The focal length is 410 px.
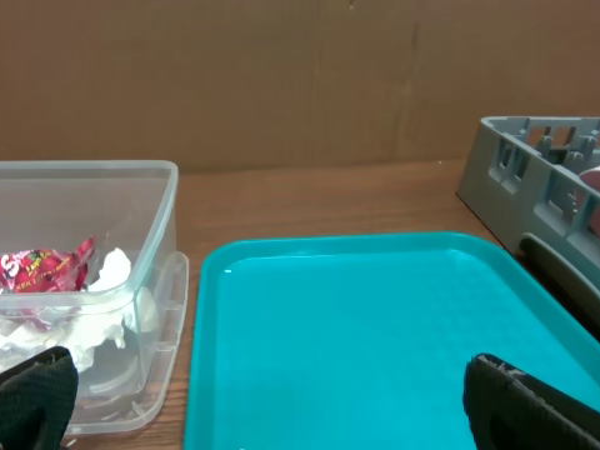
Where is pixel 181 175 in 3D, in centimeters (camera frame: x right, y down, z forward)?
(-17.4, -7.3, 58.7)

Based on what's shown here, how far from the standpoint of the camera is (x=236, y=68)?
1.761 ft

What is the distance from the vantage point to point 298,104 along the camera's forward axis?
0.578 m

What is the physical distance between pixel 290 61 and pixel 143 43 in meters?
0.192

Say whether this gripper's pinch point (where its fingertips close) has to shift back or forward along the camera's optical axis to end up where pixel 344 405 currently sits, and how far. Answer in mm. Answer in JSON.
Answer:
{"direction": "forward", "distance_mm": 177}

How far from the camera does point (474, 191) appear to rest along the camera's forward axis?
1.708ft

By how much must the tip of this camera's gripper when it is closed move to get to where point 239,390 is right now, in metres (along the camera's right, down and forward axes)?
(-0.035, 0.080, 0.182)

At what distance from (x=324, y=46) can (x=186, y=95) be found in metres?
0.196

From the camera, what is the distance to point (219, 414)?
26.1 cm

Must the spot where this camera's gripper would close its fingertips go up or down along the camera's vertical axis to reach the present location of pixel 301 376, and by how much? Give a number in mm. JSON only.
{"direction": "down", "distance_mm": 74}

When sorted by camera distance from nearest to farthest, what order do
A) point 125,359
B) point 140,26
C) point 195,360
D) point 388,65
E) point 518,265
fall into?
point 125,359 < point 195,360 < point 518,265 < point 140,26 < point 388,65

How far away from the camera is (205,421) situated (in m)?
0.253

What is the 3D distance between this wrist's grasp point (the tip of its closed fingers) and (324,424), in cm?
19.0

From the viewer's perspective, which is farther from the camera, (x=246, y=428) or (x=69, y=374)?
(x=246, y=428)

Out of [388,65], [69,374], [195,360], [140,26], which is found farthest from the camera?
[388,65]

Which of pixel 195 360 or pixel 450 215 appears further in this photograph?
pixel 450 215

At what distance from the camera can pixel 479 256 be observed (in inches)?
17.04

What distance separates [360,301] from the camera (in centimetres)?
36.3

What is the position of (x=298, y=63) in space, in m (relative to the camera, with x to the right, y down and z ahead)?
(-0.003, -0.219, 0.550)

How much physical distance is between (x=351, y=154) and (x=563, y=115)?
35.5 centimetres

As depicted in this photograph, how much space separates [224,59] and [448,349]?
17.05 inches

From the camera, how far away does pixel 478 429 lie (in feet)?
0.304

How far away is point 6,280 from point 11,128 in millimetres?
370

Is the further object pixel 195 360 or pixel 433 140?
pixel 433 140

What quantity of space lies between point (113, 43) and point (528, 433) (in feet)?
1.852

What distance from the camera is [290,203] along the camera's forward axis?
52.8 cm

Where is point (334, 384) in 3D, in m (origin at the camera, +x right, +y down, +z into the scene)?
(0.024, 0.112, 0.286)
